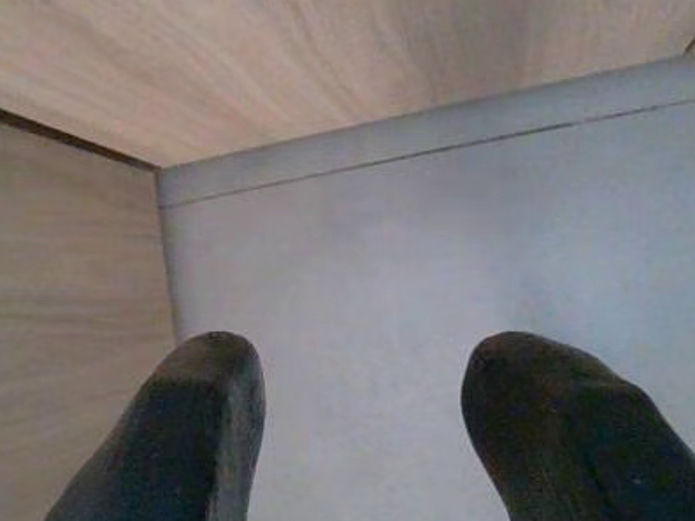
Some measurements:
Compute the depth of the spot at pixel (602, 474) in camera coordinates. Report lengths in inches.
2.5 in.
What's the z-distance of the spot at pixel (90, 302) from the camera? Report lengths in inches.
23.7 in.
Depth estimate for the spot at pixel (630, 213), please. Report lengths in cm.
Around 66.7 cm.
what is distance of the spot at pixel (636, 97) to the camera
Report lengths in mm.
It's about 666 mm away.
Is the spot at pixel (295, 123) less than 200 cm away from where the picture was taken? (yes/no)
Yes
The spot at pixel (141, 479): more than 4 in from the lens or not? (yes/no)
No
